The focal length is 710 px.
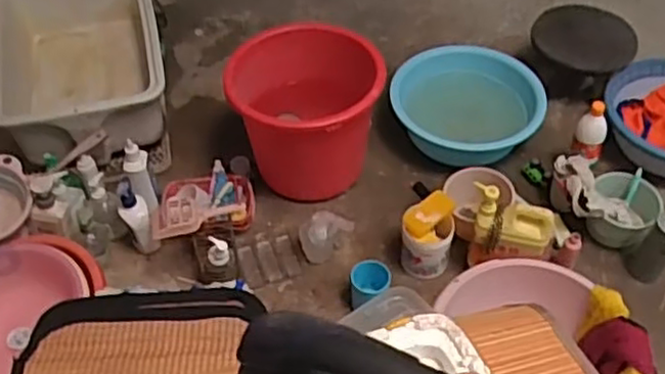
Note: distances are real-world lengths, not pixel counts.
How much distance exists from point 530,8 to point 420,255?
3.969ft

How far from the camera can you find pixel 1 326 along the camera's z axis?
1.41 meters

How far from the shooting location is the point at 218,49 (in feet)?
7.43

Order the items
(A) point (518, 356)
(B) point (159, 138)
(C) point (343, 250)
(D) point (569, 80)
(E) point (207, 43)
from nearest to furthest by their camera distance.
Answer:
1. (A) point (518, 356)
2. (C) point (343, 250)
3. (B) point (159, 138)
4. (D) point (569, 80)
5. (E) point (207, 43)

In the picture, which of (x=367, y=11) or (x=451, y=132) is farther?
(x=367, y=11)

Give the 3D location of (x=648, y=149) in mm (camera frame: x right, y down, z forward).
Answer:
(789, -93, 1778)

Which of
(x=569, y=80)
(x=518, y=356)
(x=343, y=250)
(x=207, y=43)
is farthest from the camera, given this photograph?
(x=207, y=43)

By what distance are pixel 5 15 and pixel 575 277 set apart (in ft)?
5.44

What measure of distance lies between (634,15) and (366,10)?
0.95 m

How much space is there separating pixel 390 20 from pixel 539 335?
1.78 m

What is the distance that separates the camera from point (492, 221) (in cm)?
143.9

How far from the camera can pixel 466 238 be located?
5.081 feet

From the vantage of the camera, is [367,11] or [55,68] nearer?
[55,68]

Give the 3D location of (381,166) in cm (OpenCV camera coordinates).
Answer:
(12.6, -5.4, 183.8)

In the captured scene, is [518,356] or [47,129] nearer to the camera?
[518,356]

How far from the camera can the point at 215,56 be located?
224.0cm

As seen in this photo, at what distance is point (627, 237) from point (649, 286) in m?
0.12

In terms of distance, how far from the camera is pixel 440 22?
2344mm

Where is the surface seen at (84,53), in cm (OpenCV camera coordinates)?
(-72.3, -38.9, 207.4)

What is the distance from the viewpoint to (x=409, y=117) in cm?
183.0

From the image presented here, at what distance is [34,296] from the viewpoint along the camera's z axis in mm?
1379

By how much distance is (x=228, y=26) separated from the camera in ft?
7.67

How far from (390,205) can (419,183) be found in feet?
0.32
